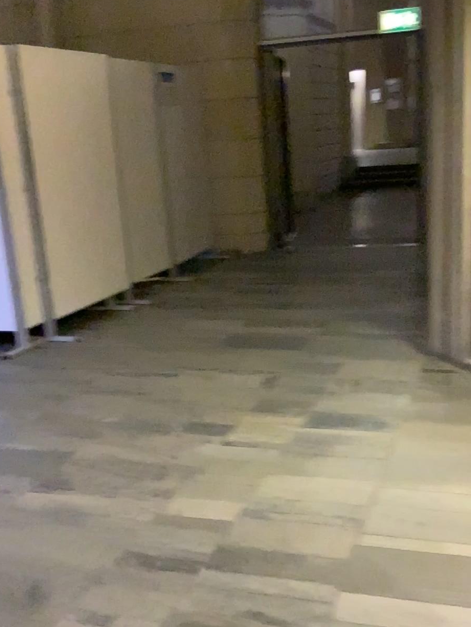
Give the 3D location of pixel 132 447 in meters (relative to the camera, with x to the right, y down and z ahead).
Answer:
(-0.47, 0.61, 3.77)

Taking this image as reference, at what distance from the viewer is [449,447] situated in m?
3.49

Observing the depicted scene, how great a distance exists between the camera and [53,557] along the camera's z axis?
2791mm

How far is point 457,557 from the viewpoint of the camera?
259 cm

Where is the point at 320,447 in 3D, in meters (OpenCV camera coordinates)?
(0.37, 0.58, 3.59)

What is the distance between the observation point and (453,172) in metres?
4.39

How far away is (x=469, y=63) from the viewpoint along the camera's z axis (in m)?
4.21

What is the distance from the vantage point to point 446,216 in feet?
14.8

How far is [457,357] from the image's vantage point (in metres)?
4.64

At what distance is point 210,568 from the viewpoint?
2628 millimetres

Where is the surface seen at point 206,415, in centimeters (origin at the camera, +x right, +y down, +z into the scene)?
(-14, 51, 411)

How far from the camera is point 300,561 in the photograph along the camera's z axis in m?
2.63
